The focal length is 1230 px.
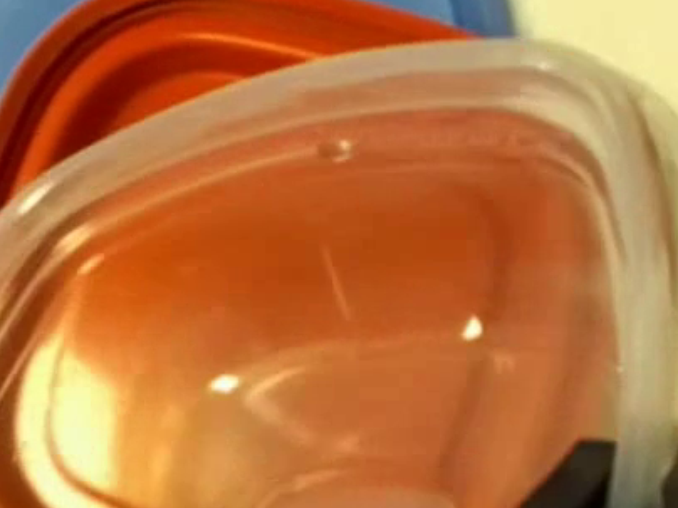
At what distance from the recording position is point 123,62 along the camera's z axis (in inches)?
13.24

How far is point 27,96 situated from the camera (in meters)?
0.33

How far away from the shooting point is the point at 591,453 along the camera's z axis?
15.5cm

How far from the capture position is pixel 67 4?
0.37m

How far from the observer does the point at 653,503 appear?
14.3cm

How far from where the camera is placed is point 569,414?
20.9cm

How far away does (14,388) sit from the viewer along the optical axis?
0.784 feet

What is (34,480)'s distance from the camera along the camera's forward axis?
0.24m
